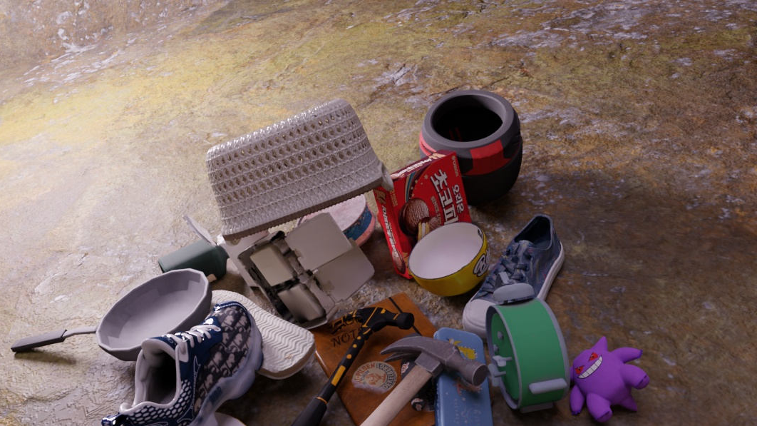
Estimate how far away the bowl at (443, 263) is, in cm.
94.4
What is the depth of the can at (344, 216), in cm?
108.8
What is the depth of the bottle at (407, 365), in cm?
80.3
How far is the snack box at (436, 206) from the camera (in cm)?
99.4
